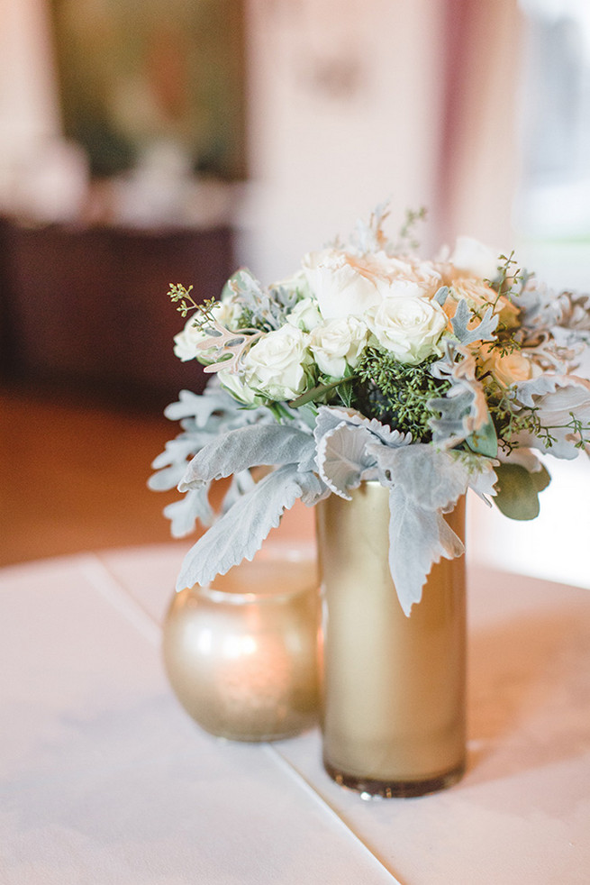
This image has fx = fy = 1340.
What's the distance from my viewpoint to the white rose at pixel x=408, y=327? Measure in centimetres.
71.6 cm or so.

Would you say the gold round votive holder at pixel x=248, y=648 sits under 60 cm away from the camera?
no

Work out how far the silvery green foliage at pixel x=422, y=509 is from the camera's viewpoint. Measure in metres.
About 0.723 m.

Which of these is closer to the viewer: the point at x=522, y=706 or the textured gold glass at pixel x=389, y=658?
Pretty sure it's the textured gold glass at pixel x=389, y=658.

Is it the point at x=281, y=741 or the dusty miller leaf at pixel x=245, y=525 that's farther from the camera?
The point at x=281, y=741, I'd say.

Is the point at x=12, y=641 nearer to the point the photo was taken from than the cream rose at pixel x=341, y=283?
no

